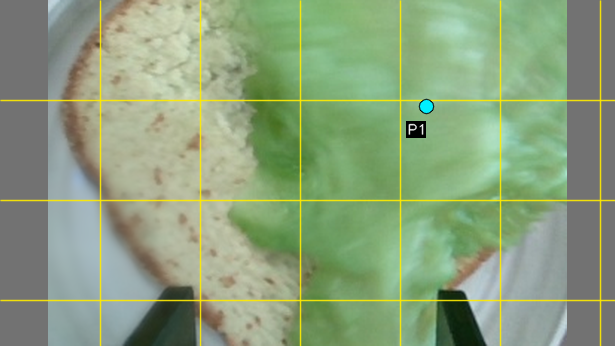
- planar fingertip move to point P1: Right by 3 cm; up by 6 cm
